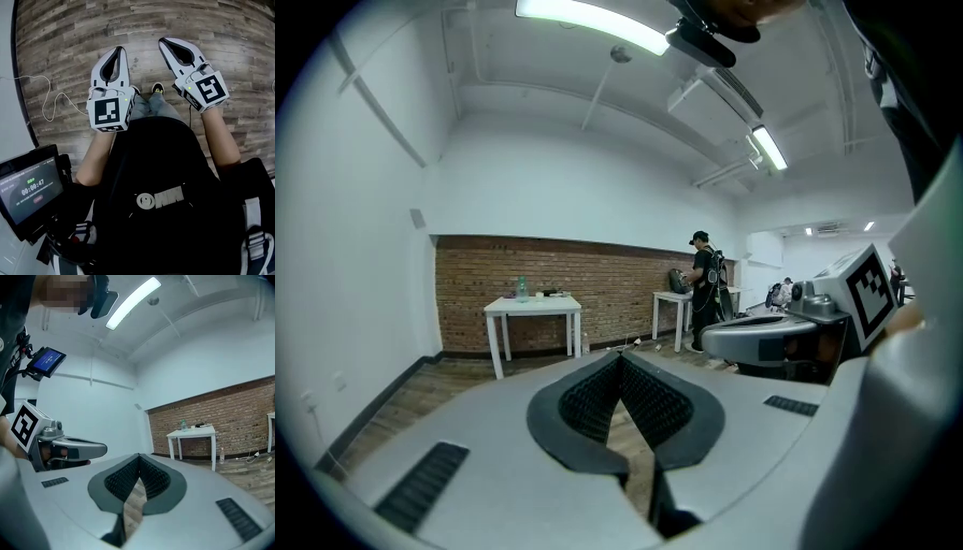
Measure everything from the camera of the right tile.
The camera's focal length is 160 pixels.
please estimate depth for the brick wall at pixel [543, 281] 71.3 inches
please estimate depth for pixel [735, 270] 143.4 inches
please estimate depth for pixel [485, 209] 54.5 inches
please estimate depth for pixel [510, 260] 64.5 inches
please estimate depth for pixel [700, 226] 111.8 inches
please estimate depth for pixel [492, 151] 53.1 inches
